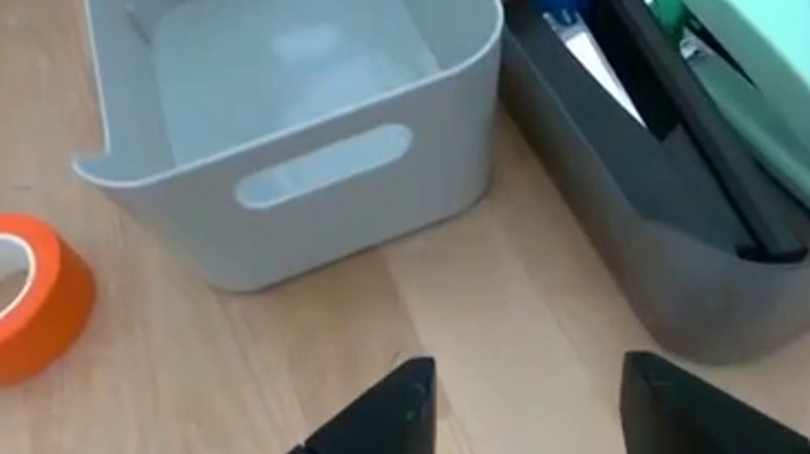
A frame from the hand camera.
Query: Measured only along the gripper's pointing direction, how far away from the fingertips is the grey bin at (786,278) (centimetres)?
Result: 6.1
Query: left/right distance from the fingertips to the grey bin at (786,278)
(in centimetres)
Result: right: 6.7
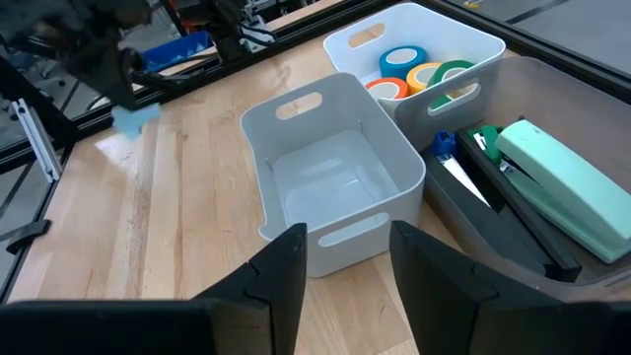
Query: Measured only along the gripper's pointing direction, how far away from the fingertips is the green stapler (centimetres)?
Result: 12.4
Query: left/right distance from the fingertips to the green stapler
(in centimetres)
Result: right: 17.4
